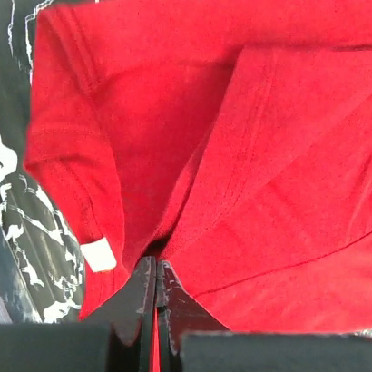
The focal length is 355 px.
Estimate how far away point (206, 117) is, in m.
0.240
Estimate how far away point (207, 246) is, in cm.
28.5
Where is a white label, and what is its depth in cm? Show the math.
Location: (99, 256)
Edges: (93, 242), (104, 270)
Size in pixels = √((104 − 93)² + (270 − 242)²) = 30 px
Real size ≈ 2.5 cm
Depth = focal length × real size / size in pixels = 355 × 2.5 / 30 = 29.6 cm
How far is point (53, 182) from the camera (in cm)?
26.7
